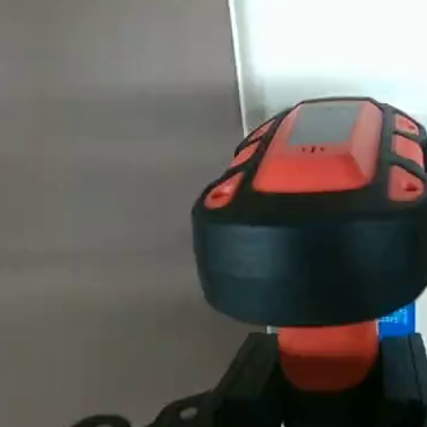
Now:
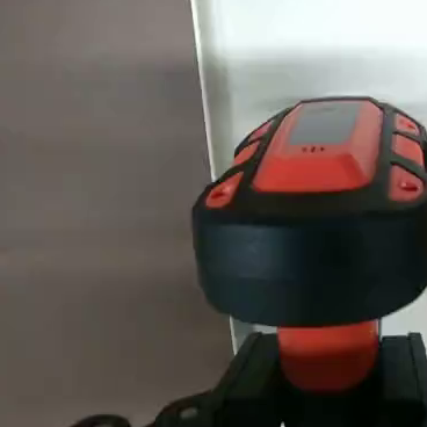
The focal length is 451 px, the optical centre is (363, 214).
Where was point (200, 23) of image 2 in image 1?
[239, 50]
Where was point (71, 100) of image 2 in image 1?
[121, 125]
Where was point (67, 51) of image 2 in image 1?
[118, 81]
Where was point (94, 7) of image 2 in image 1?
[142, 40]
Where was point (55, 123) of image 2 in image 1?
[106, 147]
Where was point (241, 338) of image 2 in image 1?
hidden
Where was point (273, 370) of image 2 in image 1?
on the gripper
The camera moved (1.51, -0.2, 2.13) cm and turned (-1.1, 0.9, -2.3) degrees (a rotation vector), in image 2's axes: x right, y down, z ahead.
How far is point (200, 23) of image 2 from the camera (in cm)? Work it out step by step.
In image 1: (239, 50)
Lens distortion: small
Corrected for the turn = (239, 50) rotated by (1.1, -0.9, 2.3) degrees = (237, 34)
Disparity in x = 237 - 200 = 37 px
Pixels from centre = 237 - 363 = -126 px
Depth = (focal length · move right - pixels from centre · move ahead) / disparity = (451 · 1.51 - (-126) · 2.13) / 37 = (681.01 - (-268.38)) / 37 = 949.39 / 37 = 25.7 cm
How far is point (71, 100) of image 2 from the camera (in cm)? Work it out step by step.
In image 1: (121, 125)
Lens distortion: small
Corrected for the turn = (121, 125) rotated by (1.1, -0.9, 2.3) degrees = (115, 105)
Disparity in x = 115 - 71 = 44 px
Pixels from centre = 115 - 363 = -248 px
Depth = (focal length · move right - pixels from centre · move ahead) / disparity = (451 · 1.51 - (-248) · 2.13) / 44 = (681.01 - (-528.24)) / 44 = 1209.25 / 44 = 27.5 cm
